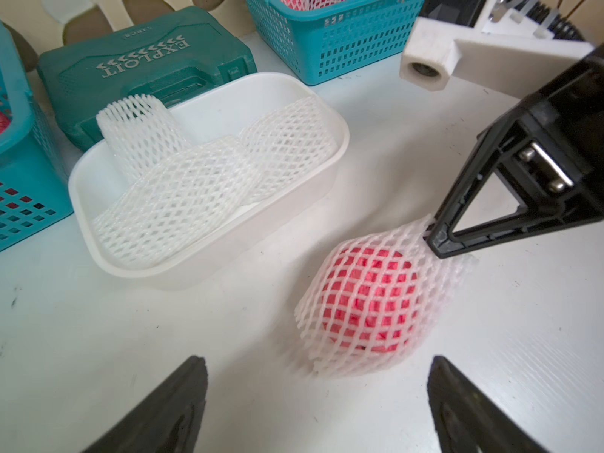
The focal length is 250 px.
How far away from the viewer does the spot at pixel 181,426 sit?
3.3 inches

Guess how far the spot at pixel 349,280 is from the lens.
6.8 inches

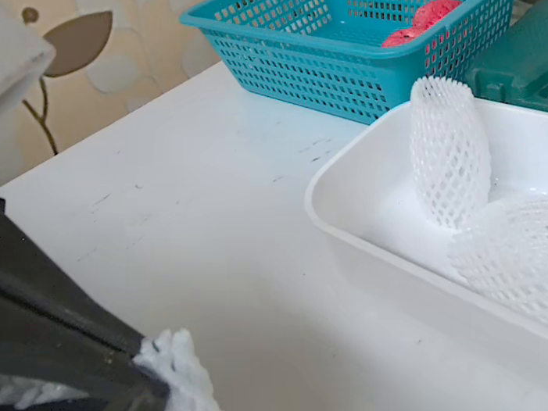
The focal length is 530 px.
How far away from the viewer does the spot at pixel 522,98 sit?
16.2 inches

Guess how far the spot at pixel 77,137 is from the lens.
31.3 inches

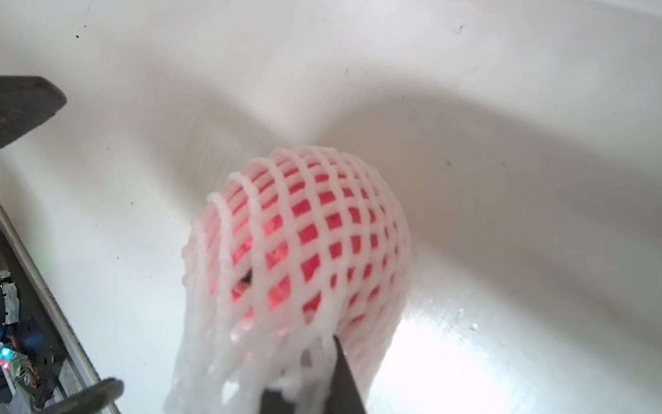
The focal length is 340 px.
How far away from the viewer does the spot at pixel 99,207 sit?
10.3 inches

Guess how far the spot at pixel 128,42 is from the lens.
9.2 inches

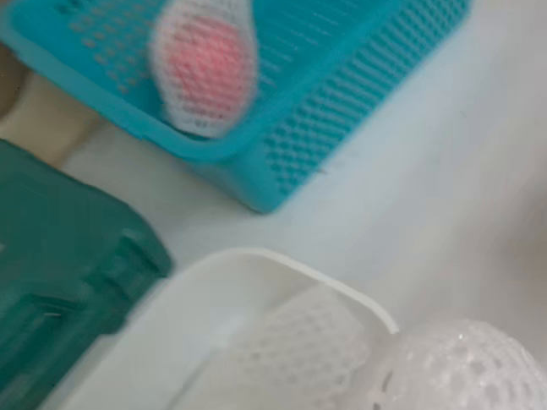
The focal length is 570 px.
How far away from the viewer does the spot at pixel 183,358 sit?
15.4 inches

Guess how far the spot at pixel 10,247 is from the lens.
17.6 inches

